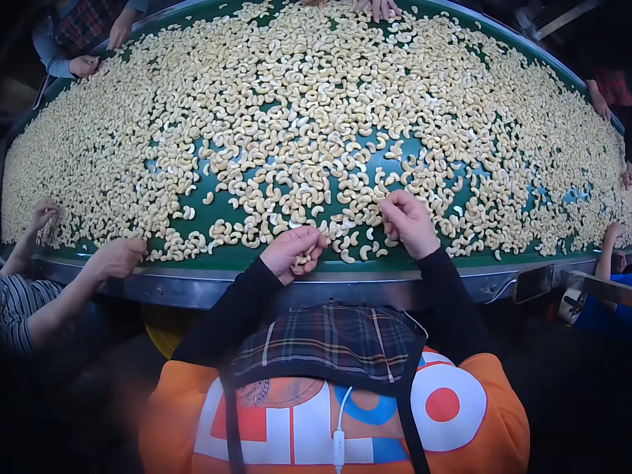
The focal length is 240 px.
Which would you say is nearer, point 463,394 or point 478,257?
point 463,394

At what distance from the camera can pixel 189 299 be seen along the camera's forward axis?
0.410 metres

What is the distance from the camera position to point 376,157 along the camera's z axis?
16.09 inches

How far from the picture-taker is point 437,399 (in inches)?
6.29

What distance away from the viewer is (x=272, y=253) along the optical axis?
346 millimetres

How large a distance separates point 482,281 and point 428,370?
12.46 inches

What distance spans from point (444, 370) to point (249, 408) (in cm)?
17.7

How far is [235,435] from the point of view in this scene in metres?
0.133

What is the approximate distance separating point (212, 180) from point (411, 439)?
1.531 ft

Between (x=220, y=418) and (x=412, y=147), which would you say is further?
(x=412, y=147)

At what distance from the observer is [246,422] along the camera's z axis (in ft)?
0.471

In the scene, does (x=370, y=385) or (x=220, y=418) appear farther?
(x=370, y=385)

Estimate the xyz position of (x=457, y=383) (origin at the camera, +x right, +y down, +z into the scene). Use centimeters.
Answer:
(12.9, 13.6, 16.6)

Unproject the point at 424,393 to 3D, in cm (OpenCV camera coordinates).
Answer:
(9.4, 13.8, 16.6)

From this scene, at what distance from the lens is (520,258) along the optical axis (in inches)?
16.33

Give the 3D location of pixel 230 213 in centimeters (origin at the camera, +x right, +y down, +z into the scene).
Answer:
(-15.2, -4.2, 41.3)

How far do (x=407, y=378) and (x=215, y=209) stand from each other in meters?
0.393

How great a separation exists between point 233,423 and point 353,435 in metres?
0.095

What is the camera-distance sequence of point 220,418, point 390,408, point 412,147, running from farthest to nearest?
point 412,147, point 390,408, point 220,418

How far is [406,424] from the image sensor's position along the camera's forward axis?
144 mm

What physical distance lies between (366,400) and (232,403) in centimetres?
11.6

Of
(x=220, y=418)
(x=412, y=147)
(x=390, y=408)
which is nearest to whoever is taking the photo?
(x=220, y=418)

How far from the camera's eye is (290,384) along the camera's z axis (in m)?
0.175
